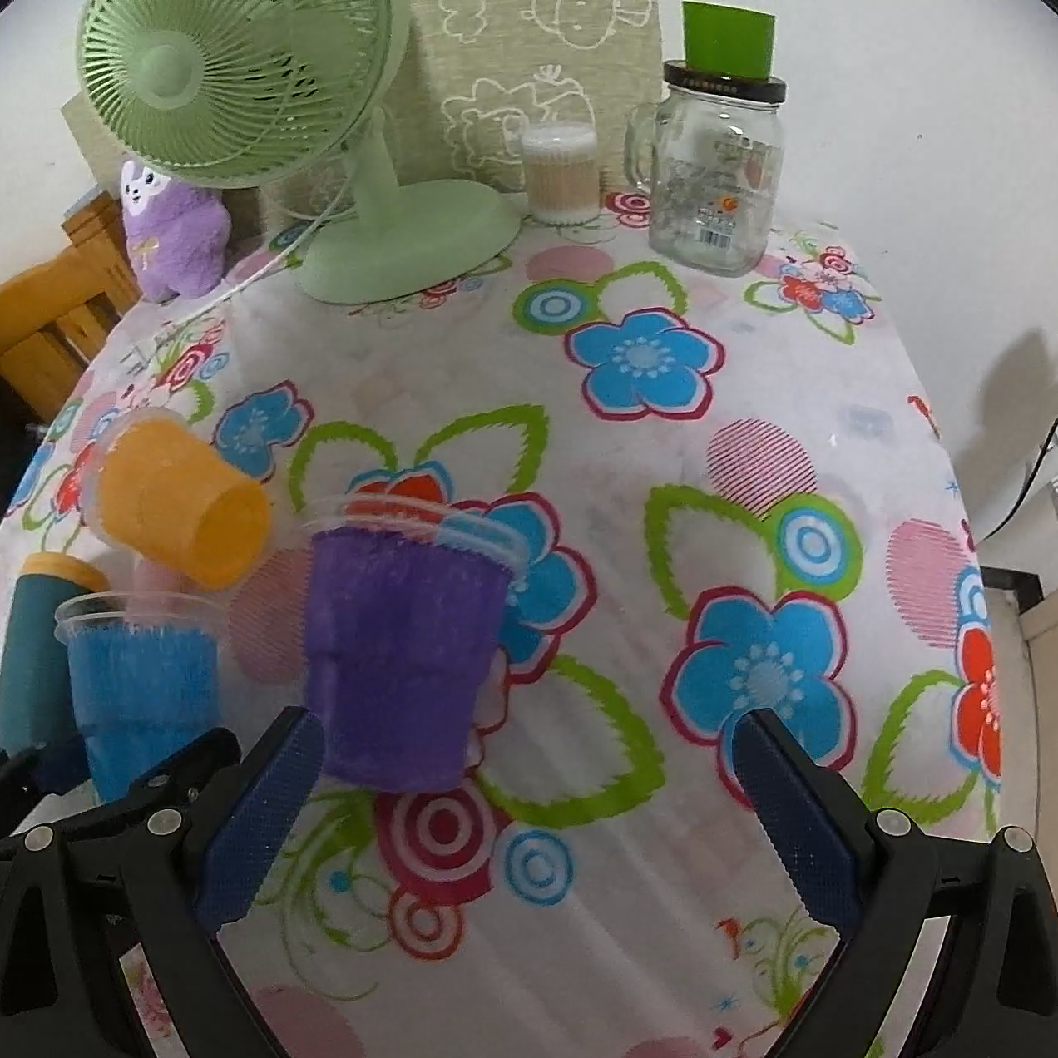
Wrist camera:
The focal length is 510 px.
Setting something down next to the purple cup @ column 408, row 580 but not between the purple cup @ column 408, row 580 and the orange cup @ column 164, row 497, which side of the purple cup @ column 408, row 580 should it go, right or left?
right
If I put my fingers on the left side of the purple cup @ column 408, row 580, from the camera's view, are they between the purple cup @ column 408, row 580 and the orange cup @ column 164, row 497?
yes
